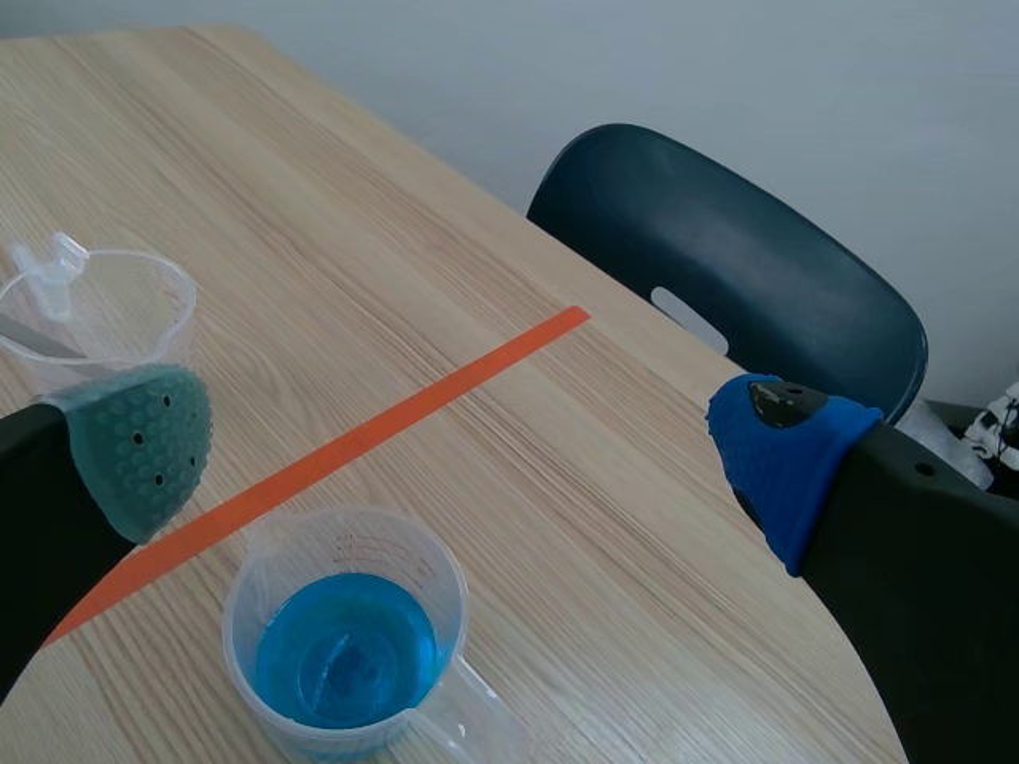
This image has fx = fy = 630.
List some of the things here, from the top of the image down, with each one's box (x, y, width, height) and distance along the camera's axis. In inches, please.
- dark teal chair: [527, 124, 401, 298], 23.1 in
- clear plastic measuring cup: [0, 234, 196, 161], 14.3 in
- orange tape strip: [48, 307, 541, 336], 12.6 in
- clear plastic measuring cup: [221, 509, 304, 255], 9.1 in

